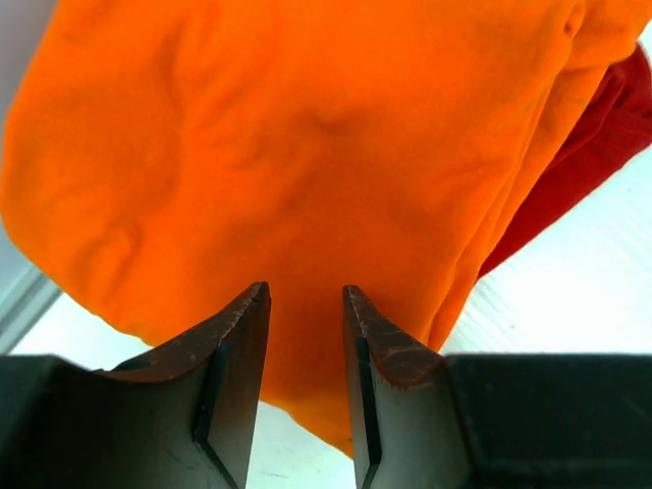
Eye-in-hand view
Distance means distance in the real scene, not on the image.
Operator: Between the spot at x=497, y=217 and the spot at x=481, y=145, how far is it? Reply in plain English.
Robot: Straight-line distance, the spot at x=481, y=145 to the spot at x=497, y=217: 3.1 centimetres.
Operator: Between the spot at x=322, y=105 and the spot at x=228, y=48, how far is it? Reply in plain English.
Robot: Straight-line distance, the spot at x=228, y=48 to the spot at x=322, y=105: 4.5 centimetres.
Operator: Between the spot at x=476, y=136 and the spot at x=239, y=361, how far is it? Reply in plain English.
Robot: Straight-line distance, the spot at x=239, y=361 to the spot at x=476, y=136: 10.9 centimetres.
